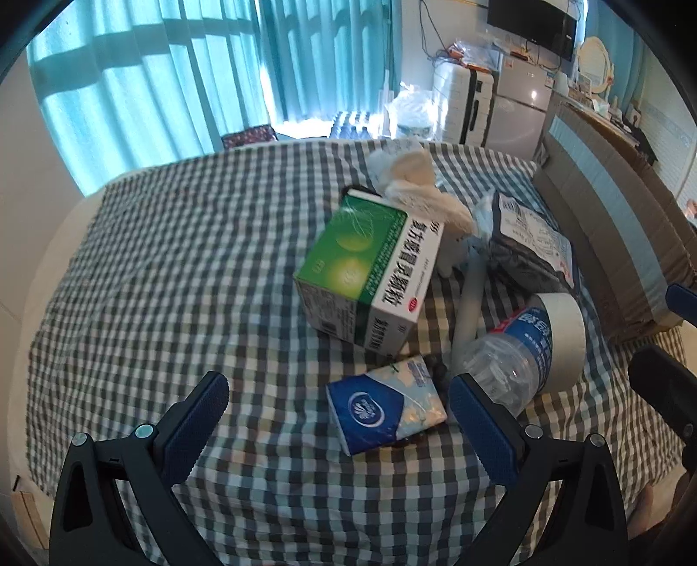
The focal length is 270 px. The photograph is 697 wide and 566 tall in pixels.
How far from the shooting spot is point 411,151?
0.172m

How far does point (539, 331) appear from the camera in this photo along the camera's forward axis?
0.145 metres

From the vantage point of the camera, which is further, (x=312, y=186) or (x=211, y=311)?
(x=312, y=186)

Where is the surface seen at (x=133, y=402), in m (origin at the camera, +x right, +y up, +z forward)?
(-0.198, -0.100, 0.189)

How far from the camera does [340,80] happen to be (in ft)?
4.628

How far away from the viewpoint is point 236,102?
1206 mm

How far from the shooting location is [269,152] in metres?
0.343

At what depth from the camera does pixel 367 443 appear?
0.489 ft

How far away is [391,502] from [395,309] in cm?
13.4

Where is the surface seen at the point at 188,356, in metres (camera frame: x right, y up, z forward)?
(-0.135, -0.052, 0.212)

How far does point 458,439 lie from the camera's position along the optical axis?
0.545 ft

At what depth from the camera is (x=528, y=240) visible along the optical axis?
175mm

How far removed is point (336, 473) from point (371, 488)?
0.028 meters

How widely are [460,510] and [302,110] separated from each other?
220.8cm

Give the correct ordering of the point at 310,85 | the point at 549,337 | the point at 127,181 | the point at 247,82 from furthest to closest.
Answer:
the point at 310,85, the point at 247,82, the point at 127,181, the point at 549,337

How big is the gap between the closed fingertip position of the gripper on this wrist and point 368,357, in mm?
81

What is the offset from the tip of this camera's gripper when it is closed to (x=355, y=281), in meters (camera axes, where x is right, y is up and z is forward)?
(0.010, 0.045, 0.023)

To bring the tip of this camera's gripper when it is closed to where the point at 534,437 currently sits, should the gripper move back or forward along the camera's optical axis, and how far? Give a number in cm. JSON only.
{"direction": "back", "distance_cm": 7.2}

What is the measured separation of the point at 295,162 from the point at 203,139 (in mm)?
1012

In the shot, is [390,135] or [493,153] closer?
[493,153]

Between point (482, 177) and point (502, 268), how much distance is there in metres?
0.184

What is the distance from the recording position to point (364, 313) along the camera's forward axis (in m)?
0.157

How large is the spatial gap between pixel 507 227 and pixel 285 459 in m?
0.245

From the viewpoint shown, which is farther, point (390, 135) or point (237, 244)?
point (390, 135)

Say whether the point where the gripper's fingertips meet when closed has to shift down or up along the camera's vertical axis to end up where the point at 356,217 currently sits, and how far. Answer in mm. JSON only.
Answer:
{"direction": "up", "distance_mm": 91}

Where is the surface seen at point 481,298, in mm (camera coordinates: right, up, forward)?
(130, 0, 219)

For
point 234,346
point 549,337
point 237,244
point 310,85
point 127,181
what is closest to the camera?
point 549,337
